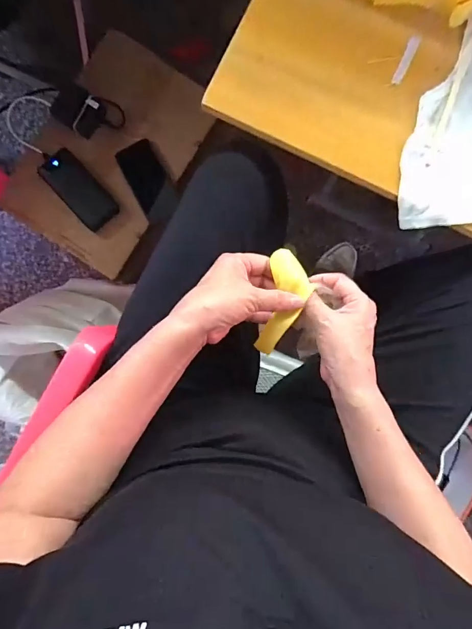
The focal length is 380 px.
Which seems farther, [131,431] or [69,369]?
[69,369]

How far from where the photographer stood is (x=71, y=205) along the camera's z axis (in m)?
0.724

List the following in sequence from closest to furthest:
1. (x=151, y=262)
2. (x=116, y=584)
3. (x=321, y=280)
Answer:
(x=116, y=584)
(x=321, y=280)
(x=151, y=262)

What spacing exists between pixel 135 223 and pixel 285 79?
418 millimetres

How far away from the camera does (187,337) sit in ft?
1.099

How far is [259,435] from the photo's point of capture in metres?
0.366

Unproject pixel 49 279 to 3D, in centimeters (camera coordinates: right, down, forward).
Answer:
(-44.9, -8.4, 90.3)

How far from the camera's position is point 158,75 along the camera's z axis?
27.88 inches

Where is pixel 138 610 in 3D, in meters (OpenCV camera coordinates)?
(-0.044, 0.133, 0.169)

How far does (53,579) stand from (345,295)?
0.323m

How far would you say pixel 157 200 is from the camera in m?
0.751

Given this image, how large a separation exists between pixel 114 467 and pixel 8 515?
83 mm

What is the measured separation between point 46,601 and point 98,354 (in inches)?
10.11

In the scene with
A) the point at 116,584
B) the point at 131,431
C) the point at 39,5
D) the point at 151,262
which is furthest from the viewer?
the point at 39,5

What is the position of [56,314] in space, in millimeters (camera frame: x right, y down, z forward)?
(-335, 0, 704)

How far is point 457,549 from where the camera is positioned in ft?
1.068

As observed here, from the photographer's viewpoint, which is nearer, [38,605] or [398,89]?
[38,605]

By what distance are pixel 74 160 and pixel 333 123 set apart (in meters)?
0.520

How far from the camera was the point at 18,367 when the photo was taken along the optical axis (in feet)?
2.228

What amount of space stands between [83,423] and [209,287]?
0.158m

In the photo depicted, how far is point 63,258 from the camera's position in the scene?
912mm

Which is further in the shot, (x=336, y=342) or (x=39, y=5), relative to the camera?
(x=39, y=5)

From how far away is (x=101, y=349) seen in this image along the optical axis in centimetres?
42.3
